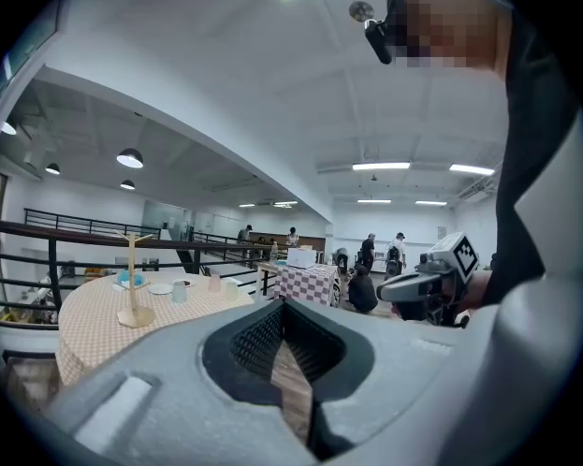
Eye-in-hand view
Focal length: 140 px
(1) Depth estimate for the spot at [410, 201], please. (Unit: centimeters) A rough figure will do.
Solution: 497 centimeters.
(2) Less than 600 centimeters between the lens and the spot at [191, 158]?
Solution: Yes.
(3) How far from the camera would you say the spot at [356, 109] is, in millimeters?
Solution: 2071 millimeters.
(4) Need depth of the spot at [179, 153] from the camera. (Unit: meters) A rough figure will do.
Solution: 3.59 meters.
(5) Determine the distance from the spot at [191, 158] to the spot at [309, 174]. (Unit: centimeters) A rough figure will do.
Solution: 411 centimeters.
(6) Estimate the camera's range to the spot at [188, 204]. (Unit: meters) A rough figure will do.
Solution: 5.44 meters.
